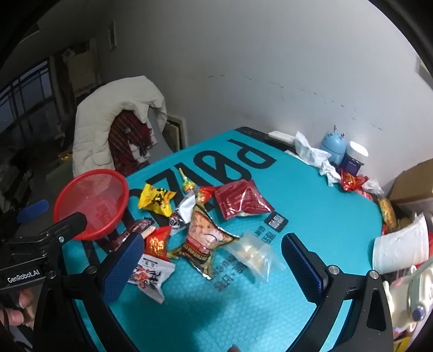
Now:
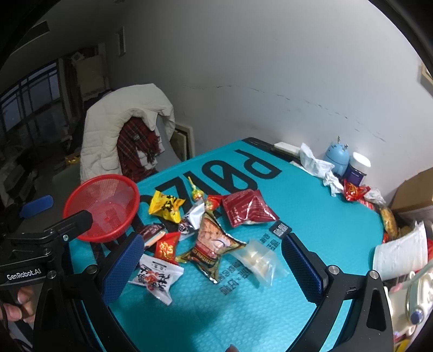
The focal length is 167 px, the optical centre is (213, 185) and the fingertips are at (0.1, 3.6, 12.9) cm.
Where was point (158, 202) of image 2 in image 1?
[148, 195]
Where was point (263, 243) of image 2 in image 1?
[258, 236]
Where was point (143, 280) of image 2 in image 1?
[134, 278]
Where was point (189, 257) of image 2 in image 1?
[181, 253]
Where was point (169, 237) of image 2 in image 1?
[159, 231]
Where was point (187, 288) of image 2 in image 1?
[180, 285]
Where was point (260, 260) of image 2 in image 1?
[255, 254]
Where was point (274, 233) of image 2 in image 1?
[269, 225]
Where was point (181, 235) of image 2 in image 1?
[172, 229]
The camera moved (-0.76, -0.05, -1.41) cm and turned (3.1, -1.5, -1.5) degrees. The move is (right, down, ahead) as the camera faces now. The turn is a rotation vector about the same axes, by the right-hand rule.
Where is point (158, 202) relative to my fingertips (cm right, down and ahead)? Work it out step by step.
Match in image 1: (148, 195)
Lens distortion: small
With the camera's turn undone = (148, 195) rotated by (-3.1, 1.5, 1.5) degrees = (152, 202)
Shift in x = 152 - 158 = -6 px, too small to triangulate
Estimated depth: about 32.6 cm
Right of the camera: about -11.1 cm
Down from the camera: about 3.5 cm
From the fingertips = (right, down, depth) - fingertips = (-11.1, 3.5, 32.6) - (0.1, 3.6, 12.9) = (-11.2, -0.1, 19.7) cm
Between the fingers? no
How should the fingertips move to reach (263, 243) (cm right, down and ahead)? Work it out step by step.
Match in image 1: (258, 236)
Lens distortion: small
With the camera's turn undone = (258, 236) rotated by (-3.1, 1.5, 1.5) degrees = (262, 248)
Shift in y = 248 - 243 = 5 px, too small to triangulate
Estimated depth: about 28.0 cm
Right of the camera: about 9.1 cm
Down from the camera: about 10.6 cm
From the fingertips = (right, down, depth) - fingertips = (9.1, 10.6, 28.0) - (0.1, 3.6, 12.9) = (9.0, 7.0, 15.1) cm
Between the fingers? no
